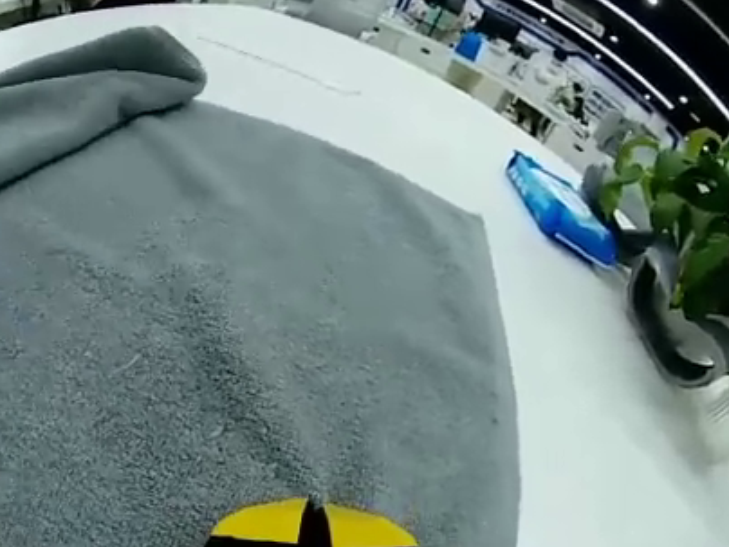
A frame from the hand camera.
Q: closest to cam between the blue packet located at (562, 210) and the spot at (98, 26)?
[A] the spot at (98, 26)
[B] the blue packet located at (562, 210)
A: B
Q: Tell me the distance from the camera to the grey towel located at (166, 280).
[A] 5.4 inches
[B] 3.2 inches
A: A
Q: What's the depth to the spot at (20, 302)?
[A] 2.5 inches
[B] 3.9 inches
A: B
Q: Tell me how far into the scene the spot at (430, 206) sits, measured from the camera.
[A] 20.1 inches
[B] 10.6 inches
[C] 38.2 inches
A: B
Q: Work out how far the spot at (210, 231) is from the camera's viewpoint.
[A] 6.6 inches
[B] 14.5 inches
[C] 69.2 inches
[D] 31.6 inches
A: A
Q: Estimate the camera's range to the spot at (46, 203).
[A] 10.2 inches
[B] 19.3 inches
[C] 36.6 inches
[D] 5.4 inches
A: D
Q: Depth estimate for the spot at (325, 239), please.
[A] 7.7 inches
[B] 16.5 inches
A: A
